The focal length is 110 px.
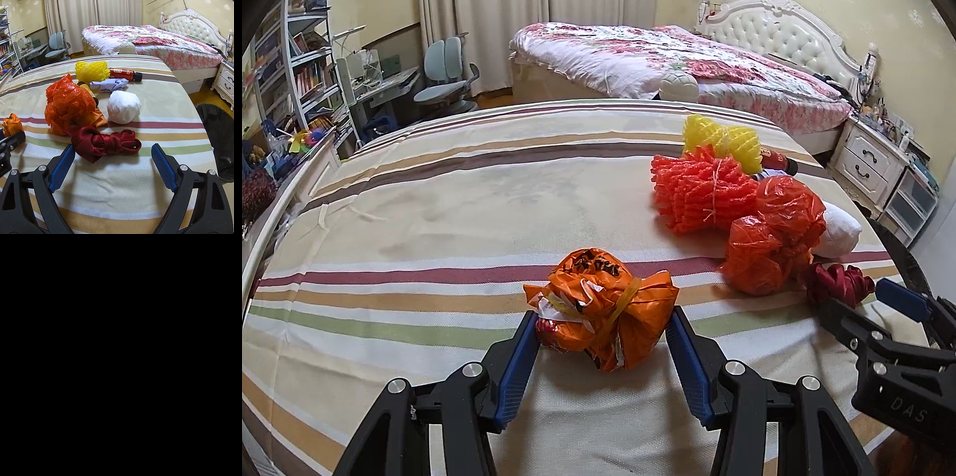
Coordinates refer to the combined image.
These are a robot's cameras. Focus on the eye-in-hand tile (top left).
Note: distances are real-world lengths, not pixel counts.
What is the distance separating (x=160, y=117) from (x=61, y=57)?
2.574m

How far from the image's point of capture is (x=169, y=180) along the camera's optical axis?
67mm

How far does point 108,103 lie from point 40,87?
0.754 ft

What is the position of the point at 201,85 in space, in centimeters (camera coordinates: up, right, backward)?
(43.0, 115.8, -114.9)

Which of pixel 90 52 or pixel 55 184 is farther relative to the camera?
pixel 90 52

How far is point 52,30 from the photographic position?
1584 mm

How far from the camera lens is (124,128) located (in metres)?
0.148

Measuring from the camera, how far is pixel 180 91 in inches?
8.15

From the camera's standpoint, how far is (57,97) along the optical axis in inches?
4.60

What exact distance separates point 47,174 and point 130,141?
0.279 feet

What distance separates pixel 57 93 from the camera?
0.118m

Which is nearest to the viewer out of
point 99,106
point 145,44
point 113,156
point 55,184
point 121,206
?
point 55,184

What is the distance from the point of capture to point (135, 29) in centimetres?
154.2

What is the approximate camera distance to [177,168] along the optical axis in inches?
2.76

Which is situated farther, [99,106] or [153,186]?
[99,106]

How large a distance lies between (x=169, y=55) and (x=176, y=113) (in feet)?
2.277

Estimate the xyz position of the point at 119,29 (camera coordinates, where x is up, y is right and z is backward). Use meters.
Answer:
(1.407, 0.060, -1.382)

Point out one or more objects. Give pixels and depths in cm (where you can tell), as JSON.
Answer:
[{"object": "red bottle", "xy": [124, 73], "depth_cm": 21.4}, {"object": "orange-red plastic bag", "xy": [68, 104], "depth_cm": 11.4}, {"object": "bed", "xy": [149, 41], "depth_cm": 56.7}, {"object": "white wad", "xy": [123, 107], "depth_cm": 12.0}, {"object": "lilac wad", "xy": [109, 84], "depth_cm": 18.8}, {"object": "black-lined trash bin", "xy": [224, 138]}]
